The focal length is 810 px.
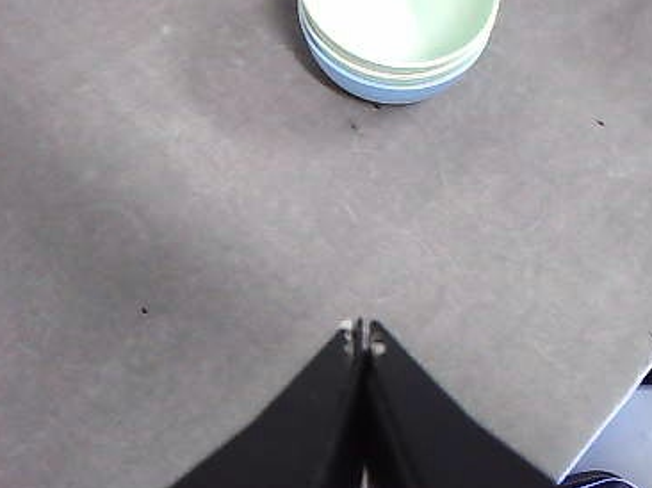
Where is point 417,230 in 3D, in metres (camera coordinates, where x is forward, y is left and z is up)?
(0.551, -0.063, 0.009)

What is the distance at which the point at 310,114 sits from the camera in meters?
0.586

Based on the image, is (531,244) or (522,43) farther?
(522,43)

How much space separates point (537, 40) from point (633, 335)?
0.241m

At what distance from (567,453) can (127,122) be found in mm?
368

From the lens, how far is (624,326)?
20.85 inches

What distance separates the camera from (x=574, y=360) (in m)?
0.520

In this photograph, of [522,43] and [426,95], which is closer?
[426,95]

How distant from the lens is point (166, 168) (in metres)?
0.565

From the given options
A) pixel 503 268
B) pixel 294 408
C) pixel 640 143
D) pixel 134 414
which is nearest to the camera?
pixel 294 408

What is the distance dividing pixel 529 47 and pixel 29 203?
0.384 metres

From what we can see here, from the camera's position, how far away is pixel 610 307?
534mm

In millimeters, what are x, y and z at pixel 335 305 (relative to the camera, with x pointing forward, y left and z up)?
(530, -6, -40)

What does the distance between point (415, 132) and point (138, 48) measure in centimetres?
21.7

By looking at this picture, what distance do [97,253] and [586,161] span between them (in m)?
0.348

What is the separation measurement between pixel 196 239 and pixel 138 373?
94 millimetres

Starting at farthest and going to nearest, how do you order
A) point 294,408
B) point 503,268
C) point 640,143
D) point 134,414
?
point 640,143 → point 503,268 → point 134,414 → point 294,408

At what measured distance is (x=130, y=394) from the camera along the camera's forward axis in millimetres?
505

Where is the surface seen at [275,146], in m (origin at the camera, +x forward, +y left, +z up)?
(0.575, 0.036, 0.069)

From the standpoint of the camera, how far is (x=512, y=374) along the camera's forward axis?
0.516 metres

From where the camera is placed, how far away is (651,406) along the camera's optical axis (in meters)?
1.402

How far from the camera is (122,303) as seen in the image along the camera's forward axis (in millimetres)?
526

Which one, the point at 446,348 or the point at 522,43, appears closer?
the point at 446,348
